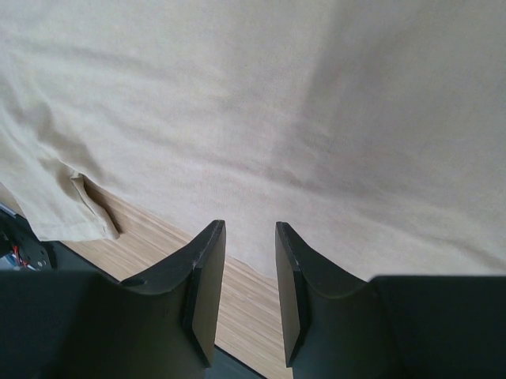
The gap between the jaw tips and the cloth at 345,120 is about 0.071 meters.
